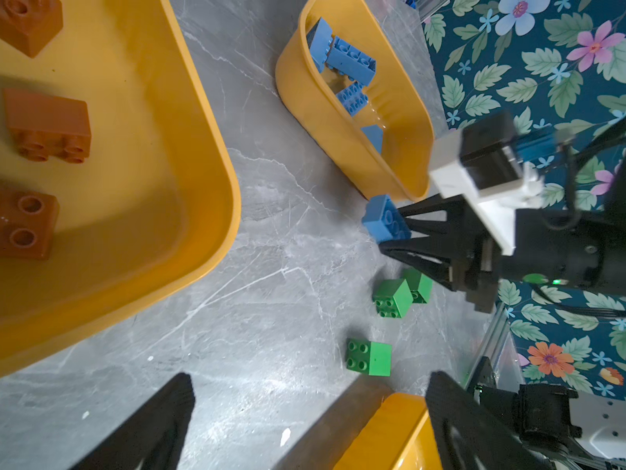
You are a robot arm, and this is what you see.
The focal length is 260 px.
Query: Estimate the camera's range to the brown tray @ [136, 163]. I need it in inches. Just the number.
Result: 7.4
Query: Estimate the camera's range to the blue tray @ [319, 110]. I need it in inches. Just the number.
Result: 10.6
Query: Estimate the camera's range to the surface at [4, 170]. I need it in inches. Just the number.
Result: 5.8
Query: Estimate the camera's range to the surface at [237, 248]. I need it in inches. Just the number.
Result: 9.2
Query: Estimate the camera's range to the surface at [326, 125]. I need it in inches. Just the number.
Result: 11.1
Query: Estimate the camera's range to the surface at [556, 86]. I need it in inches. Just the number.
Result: 20.8
